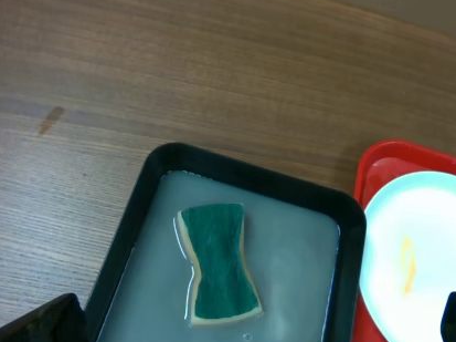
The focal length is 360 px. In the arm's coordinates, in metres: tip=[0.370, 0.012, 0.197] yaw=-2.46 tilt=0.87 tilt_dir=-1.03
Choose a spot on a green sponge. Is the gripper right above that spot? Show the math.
Green sponge: pixel (223, 302)
Where the gripper would land: (217, 329)
Error right in the picture: about 0.001 m
Error up in the picture: about 0.017 m
Picture right, in the arm's axes = (cos(yaw), sin(yaw)) = (cos(-2.46), sin(-2.46)) = (-0.777, -0.630)
Picture up, in the arm's axes = (-sin(yaw), cos(yaw)) = (0.630, -0.777)
Move = error right * picture right + error up * picture up = 0.001 * (-0.777, -0.630) + 0.017 * (0.630, -0.777) = (0.010, -0.014) m
New position = tip + move = (0.370, 0.012) + (0.010, -0.014) = (0.380, -0.002) m
Length of the move = sqrt(0.010^2 + (-0.014)^2) = 0.017 m
Lined up (within 0.02 m)? 0.017 < 0.02, so yes
